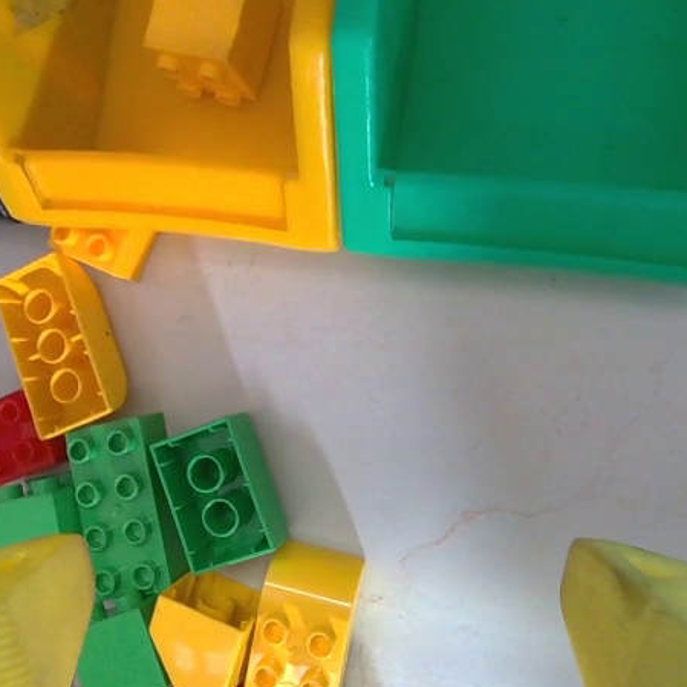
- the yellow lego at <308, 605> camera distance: 20 cm
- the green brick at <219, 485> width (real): 4 cm
